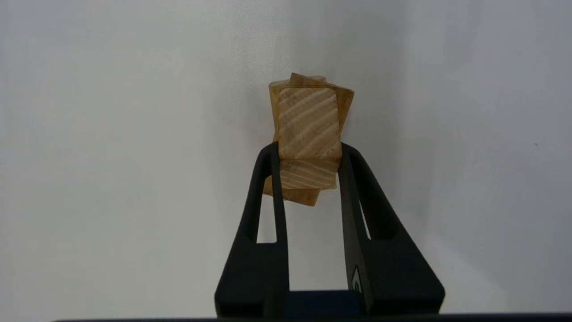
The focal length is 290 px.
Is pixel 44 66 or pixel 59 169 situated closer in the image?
pixel 44 66

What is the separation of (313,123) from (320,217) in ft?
0.29

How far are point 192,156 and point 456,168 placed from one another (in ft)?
0.54

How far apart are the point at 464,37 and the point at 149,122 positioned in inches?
7.30

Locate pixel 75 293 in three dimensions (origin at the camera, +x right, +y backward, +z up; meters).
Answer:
(-0.166, -0.220, -0.099)

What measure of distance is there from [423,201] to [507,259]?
0.08 metres

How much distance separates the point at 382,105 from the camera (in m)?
0.17

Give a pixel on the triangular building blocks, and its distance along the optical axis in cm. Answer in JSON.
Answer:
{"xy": [308, 123], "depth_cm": 12.2}

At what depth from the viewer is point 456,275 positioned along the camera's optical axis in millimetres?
209

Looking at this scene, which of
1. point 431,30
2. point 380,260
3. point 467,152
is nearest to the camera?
point 380,260

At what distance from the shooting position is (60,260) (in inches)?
8.25

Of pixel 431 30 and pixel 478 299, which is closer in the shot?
pixel 431 30

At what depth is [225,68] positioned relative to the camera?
0.532 ft

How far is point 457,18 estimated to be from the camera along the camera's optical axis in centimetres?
15.2

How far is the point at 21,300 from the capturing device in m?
0.22

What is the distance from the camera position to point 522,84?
163 millimetres

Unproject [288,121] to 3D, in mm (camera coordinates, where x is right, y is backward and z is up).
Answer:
(-1, -122, 18)

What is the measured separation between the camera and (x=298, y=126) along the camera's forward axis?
12.2cm
